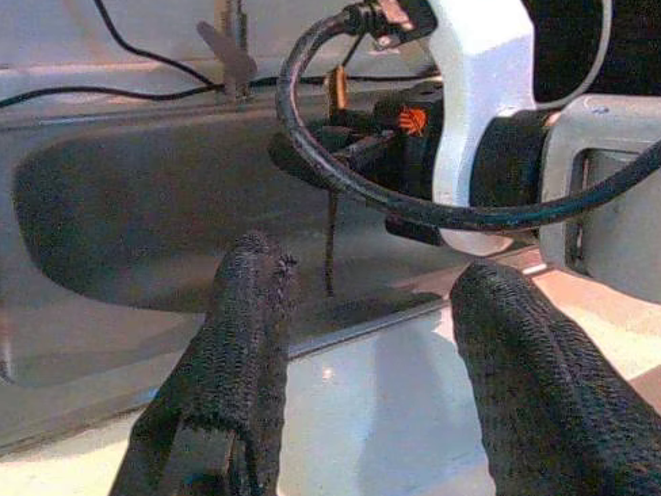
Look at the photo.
[INFO] depth reading for the point at <423, 450>: 166 mm
[INFO] d(the point at <244, 8>, the point at <67, 31>): 190 mm
[INFO] larger camera distance the point at <474, 305> or the point at <457, 216>: the point at <457, 216>
